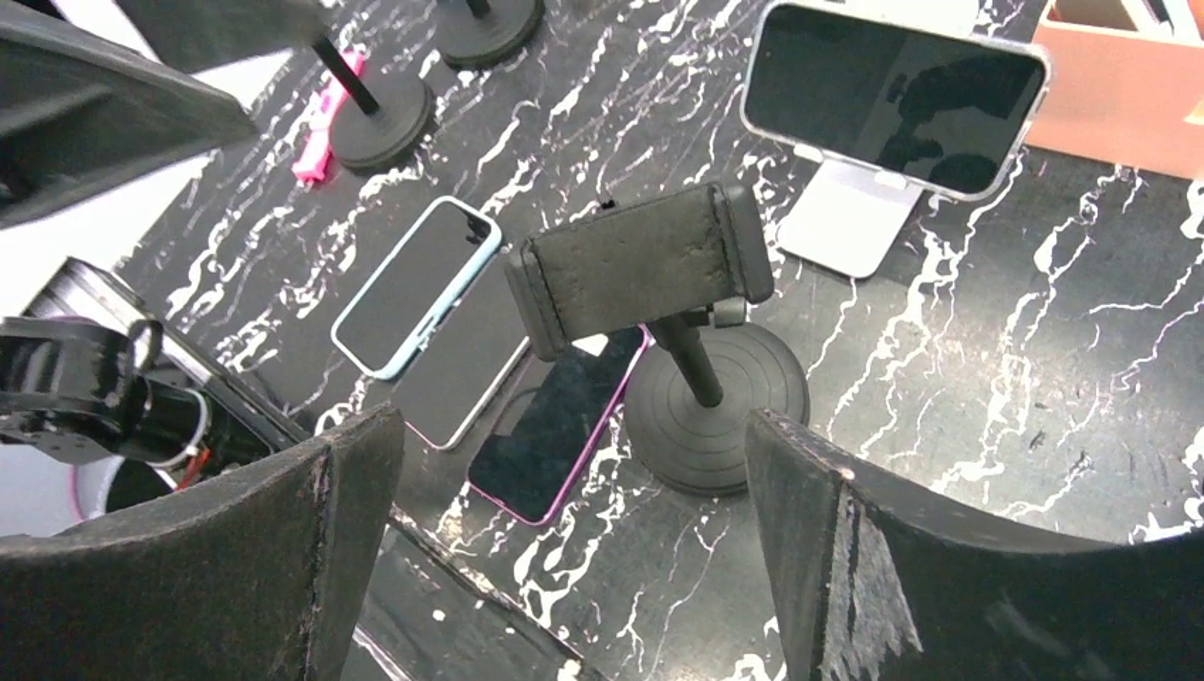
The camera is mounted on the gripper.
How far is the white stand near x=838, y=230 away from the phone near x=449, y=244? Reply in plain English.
As the crow flies, the white stand near x=838, y=230 to the phone near x=449, y=244 is 29.0 centimetres.

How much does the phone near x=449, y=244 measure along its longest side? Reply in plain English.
In the real world, the longest dimension of the phone near x=449, y=244 is about 15.3 centimetres.

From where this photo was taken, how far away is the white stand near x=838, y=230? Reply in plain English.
Seen from the camera, the white stand near x=838, y=230 lies at a depth of 39.5 centimetres.

